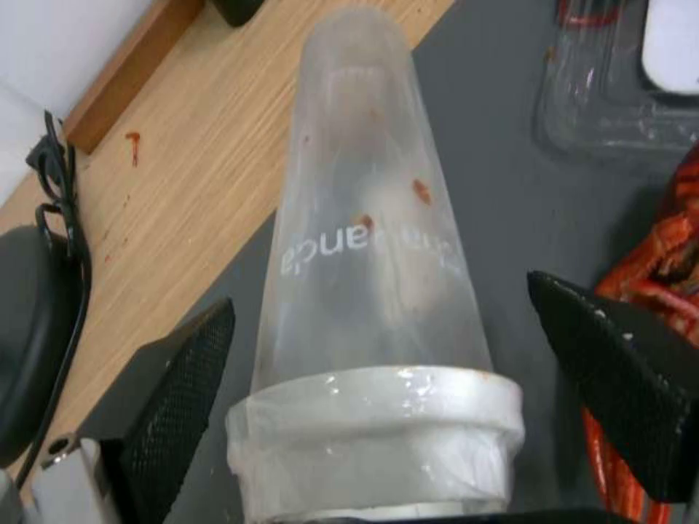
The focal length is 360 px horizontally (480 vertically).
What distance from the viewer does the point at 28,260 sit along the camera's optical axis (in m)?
0.29

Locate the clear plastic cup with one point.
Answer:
[370,241]

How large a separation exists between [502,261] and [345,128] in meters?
0.09

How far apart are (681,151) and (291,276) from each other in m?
0.16

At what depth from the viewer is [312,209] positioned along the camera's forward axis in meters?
0.12

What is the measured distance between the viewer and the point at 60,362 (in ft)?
0.88

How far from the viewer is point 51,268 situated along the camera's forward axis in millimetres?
275

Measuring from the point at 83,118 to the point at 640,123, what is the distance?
40.3cm

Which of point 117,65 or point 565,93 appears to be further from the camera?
point 117,65

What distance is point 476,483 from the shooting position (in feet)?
0.25

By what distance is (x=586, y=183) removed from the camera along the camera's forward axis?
153 mm

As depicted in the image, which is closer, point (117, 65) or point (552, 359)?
point (552, 359)

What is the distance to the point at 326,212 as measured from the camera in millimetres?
117

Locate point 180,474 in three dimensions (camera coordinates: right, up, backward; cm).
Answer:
(-4.1, -3.8, -8.6)

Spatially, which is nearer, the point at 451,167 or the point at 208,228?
the point at 451,167

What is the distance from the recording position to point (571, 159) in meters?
0.16

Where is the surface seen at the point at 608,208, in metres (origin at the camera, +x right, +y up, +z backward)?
(0.109, 0.018, -0.147)

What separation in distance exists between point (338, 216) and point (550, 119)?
0.12 meters
